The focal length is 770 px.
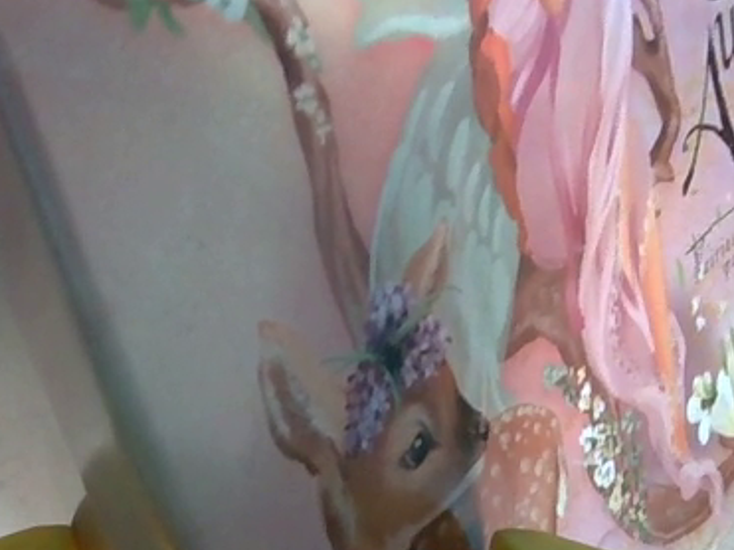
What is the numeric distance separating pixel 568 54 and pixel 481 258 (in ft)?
0.11

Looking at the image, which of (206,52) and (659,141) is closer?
(206,52)

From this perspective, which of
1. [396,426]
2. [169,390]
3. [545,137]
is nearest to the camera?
[169,390]

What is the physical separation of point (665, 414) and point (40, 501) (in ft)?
0.32

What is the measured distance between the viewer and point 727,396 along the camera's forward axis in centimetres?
15.1

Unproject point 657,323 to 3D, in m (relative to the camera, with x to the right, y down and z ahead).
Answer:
(0.046, 0.008, 0.129)

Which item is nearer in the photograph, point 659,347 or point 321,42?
point 321,42

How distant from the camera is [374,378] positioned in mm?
79

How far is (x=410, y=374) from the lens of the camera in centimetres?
8.3

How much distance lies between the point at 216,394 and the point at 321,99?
2.9cm

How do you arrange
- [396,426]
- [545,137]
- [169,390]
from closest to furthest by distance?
[169,390] < [396,426] < [545,137]

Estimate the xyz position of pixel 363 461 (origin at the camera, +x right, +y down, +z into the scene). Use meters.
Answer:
(-0.001, 0.019, 0.078)

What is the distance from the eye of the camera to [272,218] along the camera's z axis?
0.07 meters

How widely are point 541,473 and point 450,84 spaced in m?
0.05

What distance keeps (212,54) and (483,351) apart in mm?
48

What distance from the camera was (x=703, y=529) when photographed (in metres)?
0.14

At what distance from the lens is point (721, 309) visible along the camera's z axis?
0.15 metres

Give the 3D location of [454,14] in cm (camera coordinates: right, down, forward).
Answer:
(0.9, -2.9, 8.7)

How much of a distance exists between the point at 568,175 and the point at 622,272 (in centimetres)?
2.1

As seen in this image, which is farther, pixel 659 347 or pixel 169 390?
pixel 659 347

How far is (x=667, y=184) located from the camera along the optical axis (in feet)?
0.43

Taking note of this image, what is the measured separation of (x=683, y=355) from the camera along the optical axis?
0.450 feet

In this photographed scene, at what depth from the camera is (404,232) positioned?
0.08 meters
